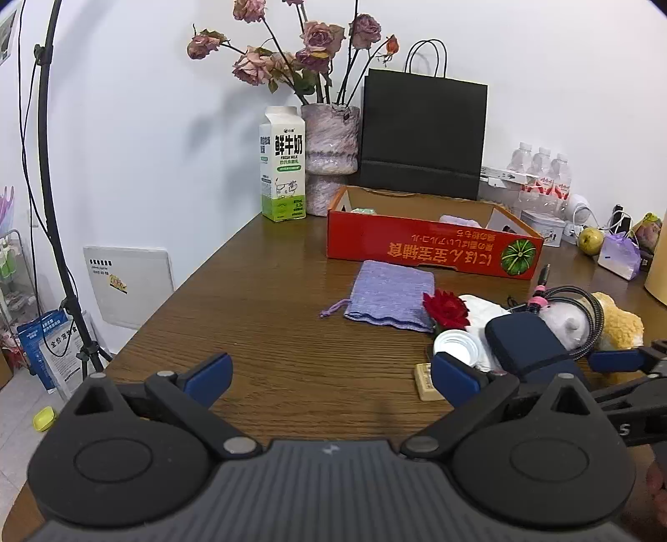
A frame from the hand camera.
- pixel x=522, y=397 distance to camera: 78mm.
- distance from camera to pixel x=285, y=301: 346mm.
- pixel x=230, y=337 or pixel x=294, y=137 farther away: Pixel x=294, y=137.
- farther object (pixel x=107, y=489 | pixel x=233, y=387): Pixel x=233, y=387.
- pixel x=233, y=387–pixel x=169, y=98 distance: 817mm.
